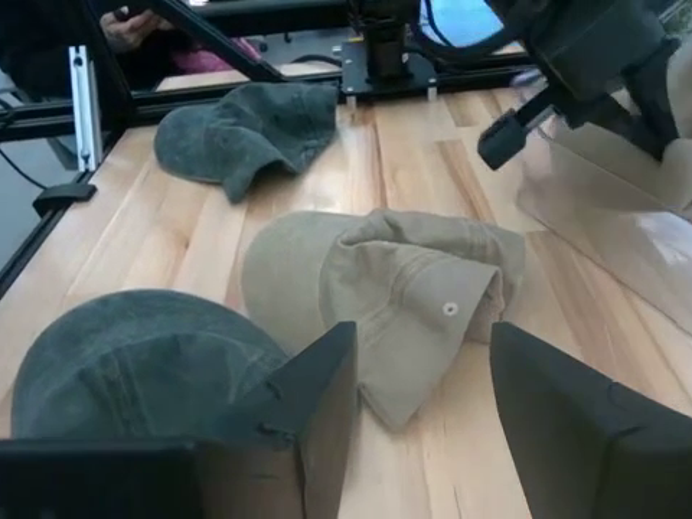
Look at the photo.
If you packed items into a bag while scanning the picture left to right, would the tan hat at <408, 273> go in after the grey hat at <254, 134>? yes
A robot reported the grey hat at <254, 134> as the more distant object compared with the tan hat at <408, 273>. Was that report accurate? yes
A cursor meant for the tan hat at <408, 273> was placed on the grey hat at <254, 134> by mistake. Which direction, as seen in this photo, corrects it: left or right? right
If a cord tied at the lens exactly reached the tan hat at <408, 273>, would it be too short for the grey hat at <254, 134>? yes
